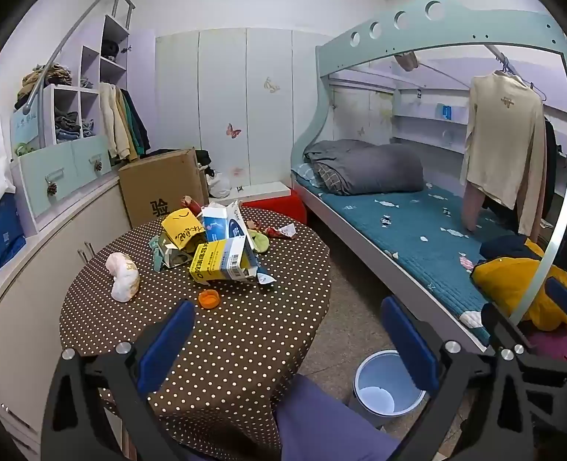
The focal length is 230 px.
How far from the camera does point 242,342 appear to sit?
24.7cm

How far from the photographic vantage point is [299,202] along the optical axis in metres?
1.764

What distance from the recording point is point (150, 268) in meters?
0.386

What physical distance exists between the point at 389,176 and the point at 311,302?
1463mm

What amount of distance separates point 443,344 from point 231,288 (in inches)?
12.22

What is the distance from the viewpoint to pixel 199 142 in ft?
5.478

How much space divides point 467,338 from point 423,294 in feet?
0.807

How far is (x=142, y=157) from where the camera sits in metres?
1.322

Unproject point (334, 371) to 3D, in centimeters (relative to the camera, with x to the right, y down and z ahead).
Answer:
(21.4, 60.3, 82.2)

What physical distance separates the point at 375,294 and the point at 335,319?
0.310 meters

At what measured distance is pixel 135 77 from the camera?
3.890 ft

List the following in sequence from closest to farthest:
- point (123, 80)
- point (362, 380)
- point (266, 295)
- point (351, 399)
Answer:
1. point (266, 295)
2. point (351, 399)
3. point (362, 380)
4. point (123, 80)

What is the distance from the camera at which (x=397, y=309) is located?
89 millimetres

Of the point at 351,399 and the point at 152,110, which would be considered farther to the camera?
the point at 152,110

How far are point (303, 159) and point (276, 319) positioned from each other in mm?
1826

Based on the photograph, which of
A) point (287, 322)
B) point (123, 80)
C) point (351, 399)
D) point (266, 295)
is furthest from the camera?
point (123, 80)

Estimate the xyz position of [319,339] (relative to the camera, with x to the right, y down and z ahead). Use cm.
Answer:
(16.9, 52.0, 98.7)

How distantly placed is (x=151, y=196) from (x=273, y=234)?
975 mm

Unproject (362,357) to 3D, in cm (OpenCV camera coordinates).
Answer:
(35.5, 57.1, 86.4)

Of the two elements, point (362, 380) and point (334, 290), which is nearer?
point (362, 380)

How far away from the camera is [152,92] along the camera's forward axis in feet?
4.307

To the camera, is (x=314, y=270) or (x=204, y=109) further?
(x=204, y=109)

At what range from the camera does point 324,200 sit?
57.92 inches
